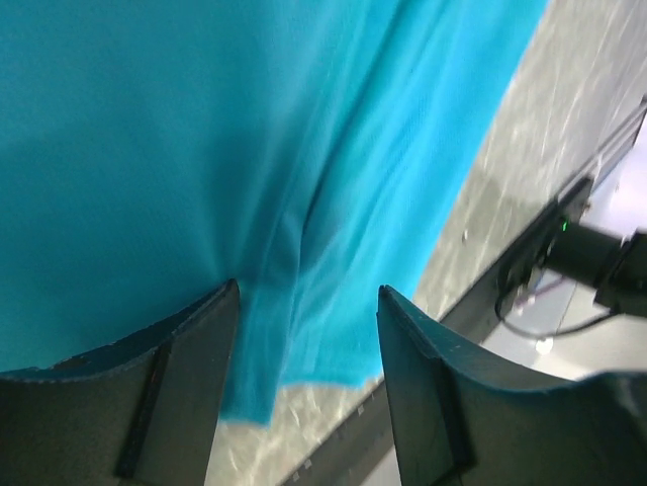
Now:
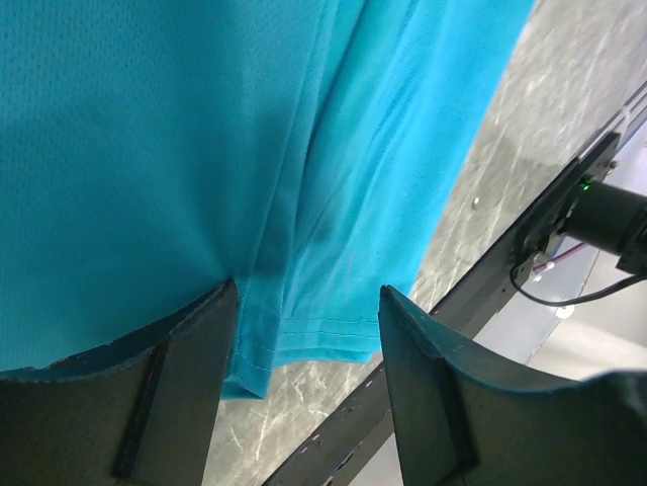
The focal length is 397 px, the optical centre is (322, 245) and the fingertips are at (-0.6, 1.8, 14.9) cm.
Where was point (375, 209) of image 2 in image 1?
[374, 239]
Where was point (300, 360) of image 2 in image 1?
[299, 383]
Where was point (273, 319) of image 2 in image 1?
[278, 336]
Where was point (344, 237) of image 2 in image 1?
[345, 265]
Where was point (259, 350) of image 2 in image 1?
[262, 368]
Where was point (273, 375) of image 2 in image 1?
[274, 398]
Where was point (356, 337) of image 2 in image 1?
[351, 363]
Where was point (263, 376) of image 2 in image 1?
[264, 394]
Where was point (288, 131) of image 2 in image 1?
[300, 159]
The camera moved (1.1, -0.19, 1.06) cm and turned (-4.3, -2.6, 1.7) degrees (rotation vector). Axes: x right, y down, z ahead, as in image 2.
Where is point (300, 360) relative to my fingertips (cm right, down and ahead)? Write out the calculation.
Same point in image 1: (299, 383)
Lens distortion: small
With the camera's turn undone = (299, 383) rotated by (4.3, 2.6, -1.7) degrees = (321, 351)
Disparity in x = 321 - 300 = 21 px
Pixels from centre = 321 - 322 = -1 px
Depth = (focal length * move right - pixels from centre * move ahead) / disparity = (397 * 1.1 - (-1) * 1.06) / 21 = (436.7 - (-1.06)) / 21 = 437.76 / 21 = 20.8 cm
Right of the camera = (x - centre x) * depth / focal length = (300 - 322) * 20.8 / 397 = -1.2 cm
Down from the camera = (y - centre y) * depth / focal length = (360 - 245) * 20.8 / 397 = 6.0 cm
From the fingertips = (right, down, depth) - fingertips = (-1.2, 6.0, 20.8) - (-0.6, 1.8, 14.9) = (-0.6, 4.2, 5.9) cm
Between the fingers? no
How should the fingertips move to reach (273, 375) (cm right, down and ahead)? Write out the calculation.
Same point in image 1: (274, 398)
Lens distortion: small
With the camera's turn undone = (274, 398) rotated by (4.3, 2.6, -1.7) degrees = (297, 365)
Disparity in x = 297 - 273 = 24 px
Pixels from centre = 297 - 322 = -25 px
Depth = (focal length * move right - pixels from centre * move ahead) / disparity = (397 * 1.1 - (-25) * 1.06) / 24 = (436.7 - (-26.5)) / 24 = 463.2 / 24 = 19.3 cm
Right of the camera = (x - centre x) * depth / focal length = (273 - 322) * 19.3 / 397 = -2.4 cm
Down from the camera = (y - centre y) * depth / focal length = (375 - 245) * 19.3 / 397 = 6.3 cm
From the fingertips = (right, down, depth) - fingertips = (-2.4, 6.3, 19.3) - (-0.6, 1.8, 14.9) = (-1.8, 4.5, 4.4) cm
Between the fingers? no
